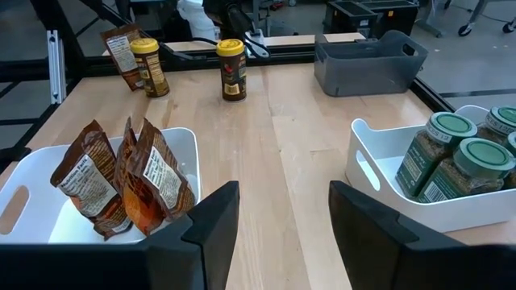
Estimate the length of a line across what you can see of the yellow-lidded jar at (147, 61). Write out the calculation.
Physical size ~ 11.2 cm
Endpoints: (142, 38), (157, 97)
Size in the image = sqrt((157 - 142)**2 + (97 - 38)**2) = 61 px
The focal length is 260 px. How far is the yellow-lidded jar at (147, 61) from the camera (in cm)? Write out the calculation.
Distance from the camera = focal length * physical size / size in the image = 260 * 11.2 / 61 = 47.7 cm
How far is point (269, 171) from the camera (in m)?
0.380
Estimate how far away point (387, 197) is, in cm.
26.7
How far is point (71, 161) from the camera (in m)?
0.236
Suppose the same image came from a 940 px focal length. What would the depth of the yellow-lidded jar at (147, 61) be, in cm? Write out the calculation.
Distance from the camera = focal length * physical size / size in the image = 940 * 11.2 / 61 = 172.6 cm
